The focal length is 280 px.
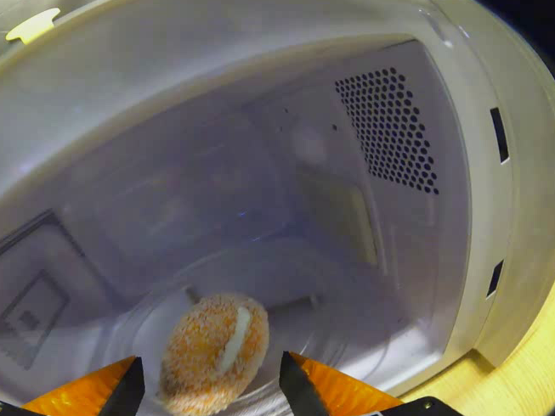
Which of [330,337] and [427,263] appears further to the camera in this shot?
[330,337]

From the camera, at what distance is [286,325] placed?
0.18 metres

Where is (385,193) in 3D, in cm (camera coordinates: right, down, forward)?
(6.0, -1.0, 14.1)

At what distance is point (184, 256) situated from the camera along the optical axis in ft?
0.97

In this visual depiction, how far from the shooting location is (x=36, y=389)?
0.290 ft

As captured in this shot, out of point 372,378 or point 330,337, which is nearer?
point 372,378

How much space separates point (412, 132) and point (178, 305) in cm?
25.3

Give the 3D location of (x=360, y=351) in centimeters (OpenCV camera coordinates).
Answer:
(6.1, 10.0, 14.8)

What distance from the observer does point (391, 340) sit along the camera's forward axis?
0.481 ft

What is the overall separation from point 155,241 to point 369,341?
252mm

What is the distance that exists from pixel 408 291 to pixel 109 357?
0.26 meters

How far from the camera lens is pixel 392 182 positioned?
0.426 feet

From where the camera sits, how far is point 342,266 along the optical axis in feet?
0.73

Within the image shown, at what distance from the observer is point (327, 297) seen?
20.1 cm

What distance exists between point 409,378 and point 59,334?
0.29m

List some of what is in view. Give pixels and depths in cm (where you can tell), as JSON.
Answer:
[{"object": "breaded food", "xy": [212, 352]}, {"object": "turntable", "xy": [343, 352], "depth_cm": 15.0}]

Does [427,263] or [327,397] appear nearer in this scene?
[327,397]

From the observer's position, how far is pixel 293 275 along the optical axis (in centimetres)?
23.7
